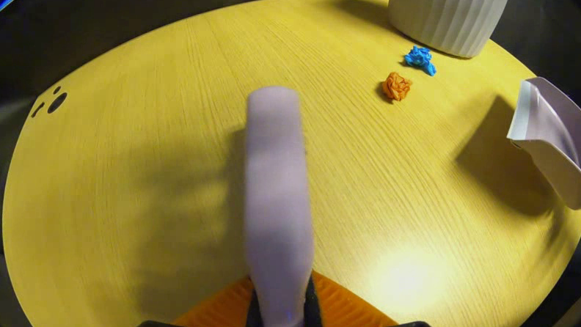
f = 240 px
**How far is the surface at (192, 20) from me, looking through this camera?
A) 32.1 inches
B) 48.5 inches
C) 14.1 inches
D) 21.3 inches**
C)

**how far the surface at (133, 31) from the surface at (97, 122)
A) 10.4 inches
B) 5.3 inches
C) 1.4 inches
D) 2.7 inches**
A)

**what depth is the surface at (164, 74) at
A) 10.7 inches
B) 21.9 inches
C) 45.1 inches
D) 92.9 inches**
A)

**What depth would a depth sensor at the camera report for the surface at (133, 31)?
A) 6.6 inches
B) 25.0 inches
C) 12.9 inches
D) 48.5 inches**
C)

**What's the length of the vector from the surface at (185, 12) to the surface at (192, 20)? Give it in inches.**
1.3 inches

